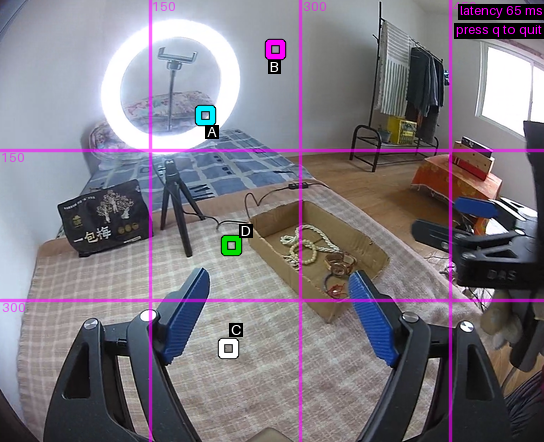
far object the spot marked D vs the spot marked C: The spot marked D
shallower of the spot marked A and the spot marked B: The spot marked A
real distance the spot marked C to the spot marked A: 16.1 inches
